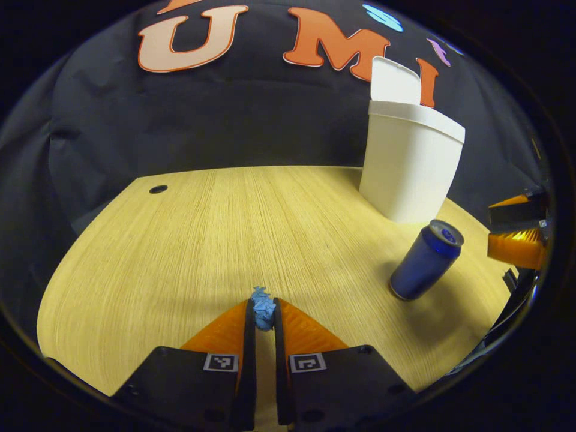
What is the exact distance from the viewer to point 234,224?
1.015 ft

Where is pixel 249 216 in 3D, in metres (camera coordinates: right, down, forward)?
(-0.068, 0.000, 0.334)

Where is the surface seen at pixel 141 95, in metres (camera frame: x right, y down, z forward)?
(-0.364, -0.370, 0.290)

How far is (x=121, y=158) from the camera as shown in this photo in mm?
376

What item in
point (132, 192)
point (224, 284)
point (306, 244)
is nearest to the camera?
point (224, 284)

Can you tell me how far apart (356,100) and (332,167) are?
0.260 m

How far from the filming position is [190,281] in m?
0.202

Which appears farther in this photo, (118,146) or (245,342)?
(118,146)

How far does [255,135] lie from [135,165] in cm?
37.6

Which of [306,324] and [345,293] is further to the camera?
[345,293]

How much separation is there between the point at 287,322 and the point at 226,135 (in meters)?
0.524

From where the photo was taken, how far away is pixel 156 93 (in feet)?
1.014

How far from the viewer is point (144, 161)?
0.429 metres

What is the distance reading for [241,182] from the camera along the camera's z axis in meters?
0.456

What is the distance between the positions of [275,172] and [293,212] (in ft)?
0.706

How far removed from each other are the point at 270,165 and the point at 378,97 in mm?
407

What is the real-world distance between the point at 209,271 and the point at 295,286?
0.110m

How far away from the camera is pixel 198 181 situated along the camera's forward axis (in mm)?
450

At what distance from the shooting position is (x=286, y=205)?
0.377 meters

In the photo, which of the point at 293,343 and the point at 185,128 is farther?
the point at 185,128

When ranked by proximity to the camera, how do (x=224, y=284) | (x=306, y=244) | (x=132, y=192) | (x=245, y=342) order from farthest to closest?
(x=132, y=192) → (x=306, y=244) → (x=224, y=284) → (x=245, y=342)

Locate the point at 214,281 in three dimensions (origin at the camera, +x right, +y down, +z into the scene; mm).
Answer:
(-87, 91, 208)

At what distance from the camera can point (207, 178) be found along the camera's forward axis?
1.538 feet
